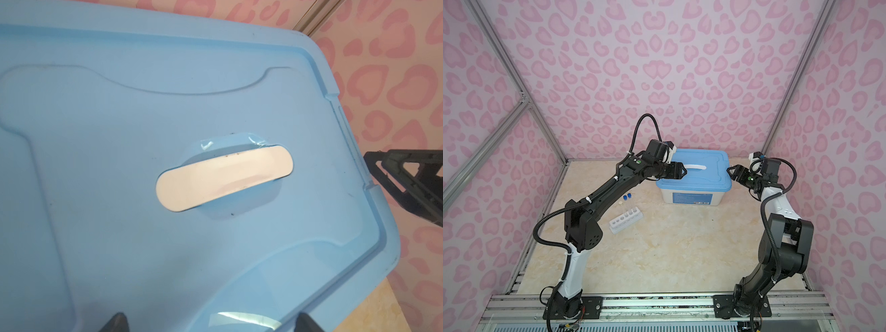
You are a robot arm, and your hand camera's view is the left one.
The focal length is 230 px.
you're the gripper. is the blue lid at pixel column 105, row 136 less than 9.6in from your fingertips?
yes

